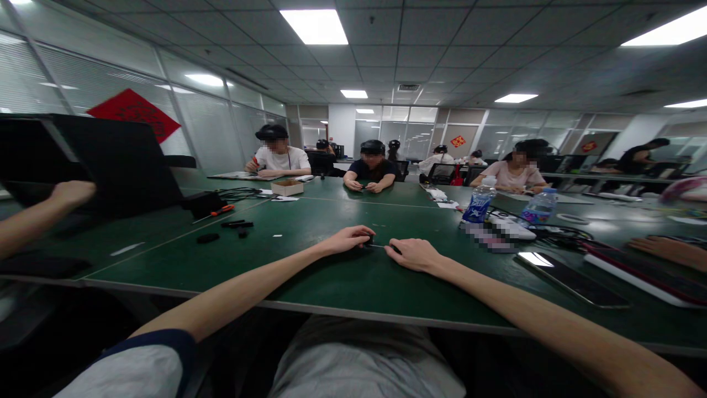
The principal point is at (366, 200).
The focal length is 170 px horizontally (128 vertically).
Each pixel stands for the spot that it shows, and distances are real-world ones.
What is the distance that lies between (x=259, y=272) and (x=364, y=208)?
20.96 inches

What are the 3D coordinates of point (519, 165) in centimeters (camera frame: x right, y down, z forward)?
(115.8, -34.6, 129.6)

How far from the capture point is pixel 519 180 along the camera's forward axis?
142.9 centimetres

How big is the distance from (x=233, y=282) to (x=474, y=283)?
38.4cm

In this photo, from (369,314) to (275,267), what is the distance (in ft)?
0.601

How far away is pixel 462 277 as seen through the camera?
30.4cm

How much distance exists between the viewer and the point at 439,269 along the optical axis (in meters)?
0.325

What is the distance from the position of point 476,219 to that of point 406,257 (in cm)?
39.8

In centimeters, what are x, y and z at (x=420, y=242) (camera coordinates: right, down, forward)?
(11.9, 12.7, 38.2)

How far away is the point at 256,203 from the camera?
728 mm

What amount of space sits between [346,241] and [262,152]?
1.547 meters

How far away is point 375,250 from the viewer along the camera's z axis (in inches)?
16.76

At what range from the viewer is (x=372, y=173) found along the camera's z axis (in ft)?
4.522

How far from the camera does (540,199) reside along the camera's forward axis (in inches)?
23.56

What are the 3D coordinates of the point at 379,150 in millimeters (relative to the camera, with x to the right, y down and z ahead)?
(90, -472, 1250)

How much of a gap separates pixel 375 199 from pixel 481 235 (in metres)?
0.523

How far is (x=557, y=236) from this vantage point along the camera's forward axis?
0.558m

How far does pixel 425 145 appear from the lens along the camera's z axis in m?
5.307
